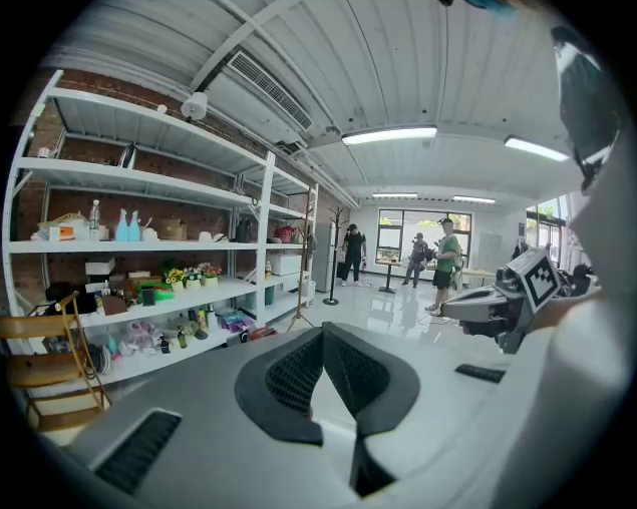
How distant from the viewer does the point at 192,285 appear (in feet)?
3.576

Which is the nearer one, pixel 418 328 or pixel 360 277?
pixel 418 328

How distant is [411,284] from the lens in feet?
14.334

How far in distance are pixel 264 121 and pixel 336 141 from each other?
1111 millimetres

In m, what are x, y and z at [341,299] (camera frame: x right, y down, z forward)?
(0.458, 0.890, 2.912)

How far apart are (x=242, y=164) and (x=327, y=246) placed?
211.0 cm

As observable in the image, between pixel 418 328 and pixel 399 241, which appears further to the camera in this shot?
pixel 399 241

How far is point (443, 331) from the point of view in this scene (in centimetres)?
172.4

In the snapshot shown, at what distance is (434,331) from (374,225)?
175.29 inches

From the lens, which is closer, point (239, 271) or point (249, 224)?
point (249, 224)

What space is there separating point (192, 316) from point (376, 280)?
4749 millimetres

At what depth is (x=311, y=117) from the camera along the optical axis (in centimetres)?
172.5

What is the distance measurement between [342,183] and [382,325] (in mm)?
3692

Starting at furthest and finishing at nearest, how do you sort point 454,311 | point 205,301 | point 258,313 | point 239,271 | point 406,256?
point 406,256 → point 239,271 → point 258,313 → point 205,301 → point 454,311

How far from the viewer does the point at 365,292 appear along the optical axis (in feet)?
11.214

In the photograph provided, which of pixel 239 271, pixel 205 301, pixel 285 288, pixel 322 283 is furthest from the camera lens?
pixel 322 283

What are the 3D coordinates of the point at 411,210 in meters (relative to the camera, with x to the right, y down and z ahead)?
(3.529, -1.662, 5.074)

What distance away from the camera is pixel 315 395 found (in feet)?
3.095

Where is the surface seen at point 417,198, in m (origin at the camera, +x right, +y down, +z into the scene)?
(3.646, -2.059, 4.786)

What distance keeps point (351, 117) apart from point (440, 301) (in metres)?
3.413

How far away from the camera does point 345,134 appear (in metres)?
1.628

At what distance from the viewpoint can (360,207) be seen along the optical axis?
224.52 inches

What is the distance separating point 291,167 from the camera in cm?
258.0
